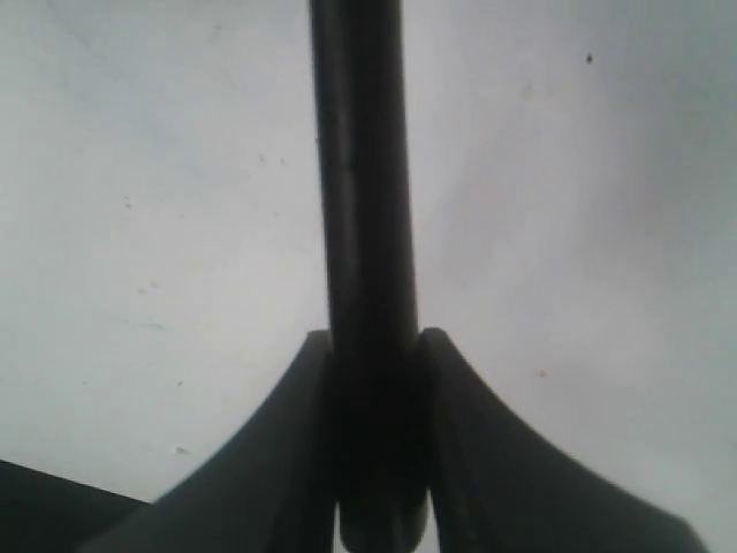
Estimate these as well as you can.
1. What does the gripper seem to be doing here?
Gripping or reaching for a dark rod-like object
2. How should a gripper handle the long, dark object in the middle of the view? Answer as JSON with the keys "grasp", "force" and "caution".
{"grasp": "close the fingers on both of its long sides", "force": "gentle but firm", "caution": "move slowly so it does not twist or slip"}
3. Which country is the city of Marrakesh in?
Morocco
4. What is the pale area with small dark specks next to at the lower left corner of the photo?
A dark area with a straight edge
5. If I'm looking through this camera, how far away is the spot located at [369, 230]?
About 9.5 cm.
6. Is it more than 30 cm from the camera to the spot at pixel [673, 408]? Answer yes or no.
No.
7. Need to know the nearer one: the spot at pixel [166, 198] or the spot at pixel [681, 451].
The spot at pixel [166, 198].
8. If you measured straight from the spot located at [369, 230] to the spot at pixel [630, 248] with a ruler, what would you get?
About 8.0 cm.
